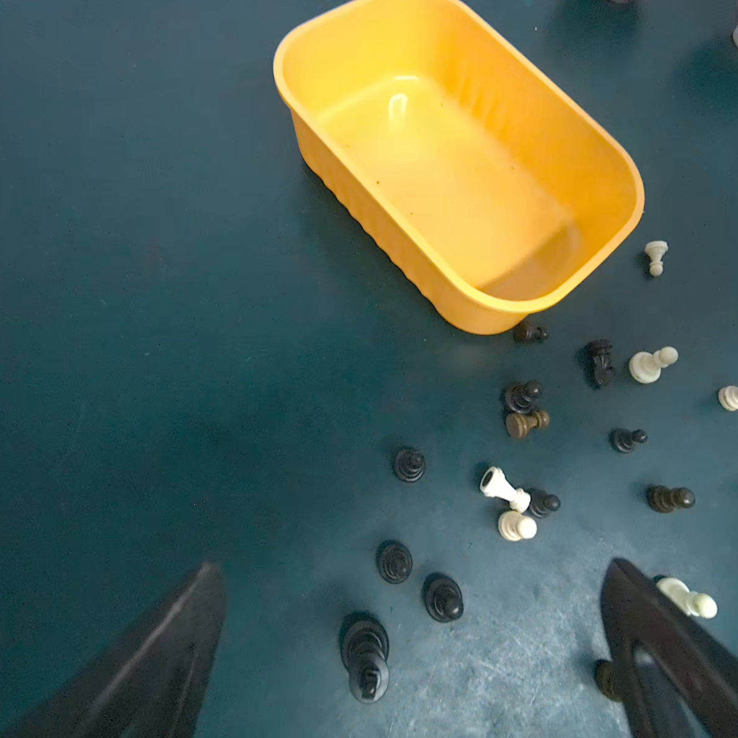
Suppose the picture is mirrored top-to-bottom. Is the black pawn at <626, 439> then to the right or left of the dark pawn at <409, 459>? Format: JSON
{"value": "right"}
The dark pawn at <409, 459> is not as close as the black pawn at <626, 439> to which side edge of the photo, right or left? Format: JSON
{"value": "right"}
